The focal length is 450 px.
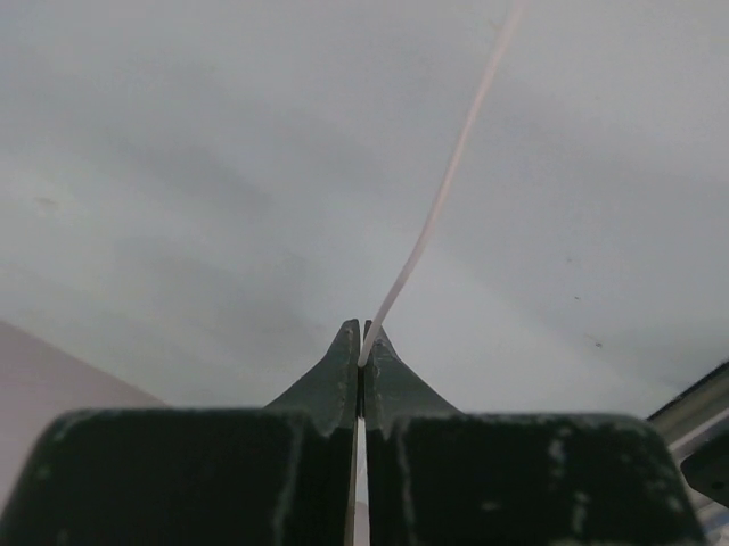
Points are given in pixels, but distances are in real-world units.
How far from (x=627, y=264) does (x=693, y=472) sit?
136 mm

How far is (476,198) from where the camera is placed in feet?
0.62

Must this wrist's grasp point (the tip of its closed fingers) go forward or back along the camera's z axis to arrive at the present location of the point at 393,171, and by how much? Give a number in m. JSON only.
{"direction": "forward", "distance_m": 0.041}

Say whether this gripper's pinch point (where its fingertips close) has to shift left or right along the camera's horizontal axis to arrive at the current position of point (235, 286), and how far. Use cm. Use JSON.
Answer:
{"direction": "left", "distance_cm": 6.9}

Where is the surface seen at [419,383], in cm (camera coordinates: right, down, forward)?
(1.1, 2.2, 9.2)

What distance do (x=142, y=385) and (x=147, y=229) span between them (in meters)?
0.12

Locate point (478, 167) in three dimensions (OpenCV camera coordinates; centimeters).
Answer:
(4.5, -4.5, 18.3)

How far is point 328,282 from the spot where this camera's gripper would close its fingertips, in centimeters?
7.8

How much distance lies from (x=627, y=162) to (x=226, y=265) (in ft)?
0.62

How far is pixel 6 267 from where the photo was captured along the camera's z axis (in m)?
0.26

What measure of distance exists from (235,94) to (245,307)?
0.11 m

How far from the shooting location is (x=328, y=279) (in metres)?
0.22

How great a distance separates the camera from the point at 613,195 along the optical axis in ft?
0.58

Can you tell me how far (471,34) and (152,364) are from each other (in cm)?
25.4

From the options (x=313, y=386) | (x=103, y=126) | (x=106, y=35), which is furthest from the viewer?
(x=103, y=126)

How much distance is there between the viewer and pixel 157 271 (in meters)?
0.24

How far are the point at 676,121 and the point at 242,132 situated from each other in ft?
0.56

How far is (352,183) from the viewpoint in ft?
0.64

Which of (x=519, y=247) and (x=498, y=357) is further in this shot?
(x=498, y=357)

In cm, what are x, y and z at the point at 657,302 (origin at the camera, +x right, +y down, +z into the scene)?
(12.9, 1.1, 19.7)

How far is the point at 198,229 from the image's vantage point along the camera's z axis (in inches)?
8.76

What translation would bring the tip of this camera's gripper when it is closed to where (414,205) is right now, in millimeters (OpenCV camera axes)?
(22, -49, 46)

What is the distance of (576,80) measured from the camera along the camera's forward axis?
161mm

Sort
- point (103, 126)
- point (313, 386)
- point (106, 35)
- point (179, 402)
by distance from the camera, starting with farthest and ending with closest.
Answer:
point (179, 402)
point (103, 126)
point (106, 35)
point (313, 386)

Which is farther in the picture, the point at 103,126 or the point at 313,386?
the point at 103,126

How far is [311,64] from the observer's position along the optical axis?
0.574ft

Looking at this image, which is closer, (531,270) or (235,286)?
(531,270)
